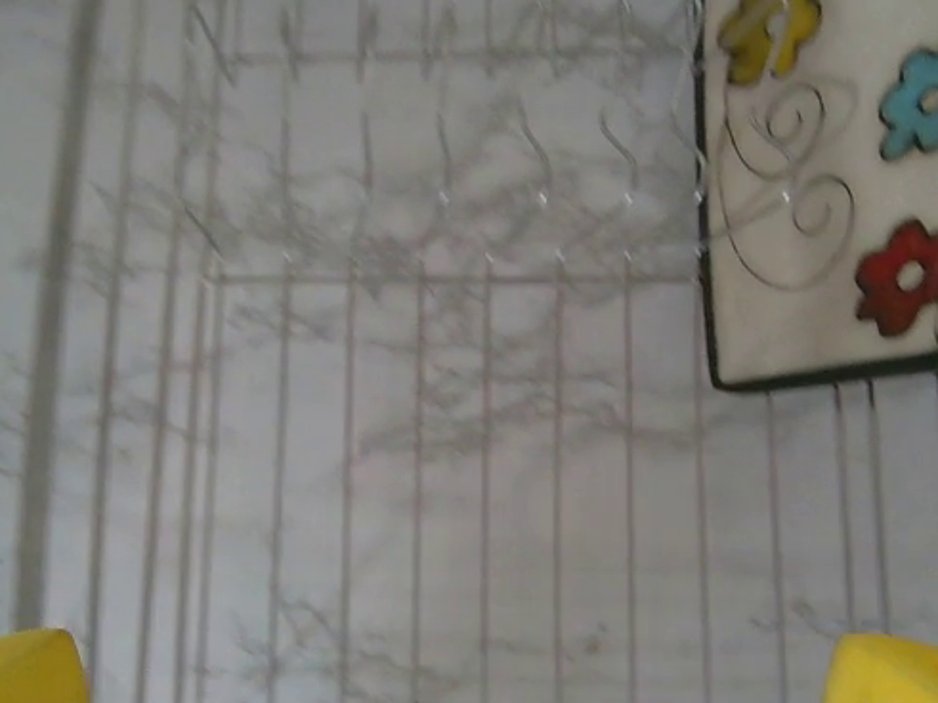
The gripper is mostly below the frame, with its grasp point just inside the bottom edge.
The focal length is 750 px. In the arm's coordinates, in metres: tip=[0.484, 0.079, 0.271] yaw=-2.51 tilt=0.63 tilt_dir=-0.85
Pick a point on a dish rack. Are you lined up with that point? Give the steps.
Dish rack: at (407, 526)
Going straight down, the gripper lands at: (493, 571)
Gap right in the image ≈ -0.040 m
Gap up in the image ≈ 0.020 m
Image right, in the arm's axes = (cos(yaw), sin(yaw)) = (cos(-2.51), sin(-2.51)) = (-0.807, -0.590)
Image up, in the arm's axes = (-sin(yaw), cos(yaw)) = (0.590, -0.807)
Move = gap right × image right + gap up × image up = -0.040 × (-0.807, -0.590) + 0.020 × (0.590, -0.807) = (0.044, 0.007) m
Goal = tip + move = (0.484, 0.079) + (0.044, 0.007) = (0.528, 0.086) m
Length of the move = √(0.044² + 0.007²) = 0.045 m
Lined up (within 0.02 m)? 0.045 ≥ 0.02, so no
